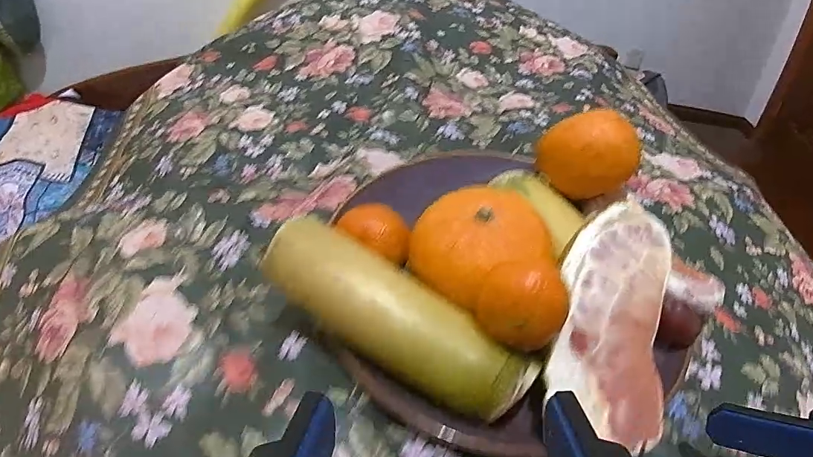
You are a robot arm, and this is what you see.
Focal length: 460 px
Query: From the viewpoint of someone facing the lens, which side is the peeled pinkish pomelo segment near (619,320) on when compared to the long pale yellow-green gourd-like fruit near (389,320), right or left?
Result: Left.
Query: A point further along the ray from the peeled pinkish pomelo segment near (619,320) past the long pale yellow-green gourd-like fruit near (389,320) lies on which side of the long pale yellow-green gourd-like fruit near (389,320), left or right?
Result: Left.
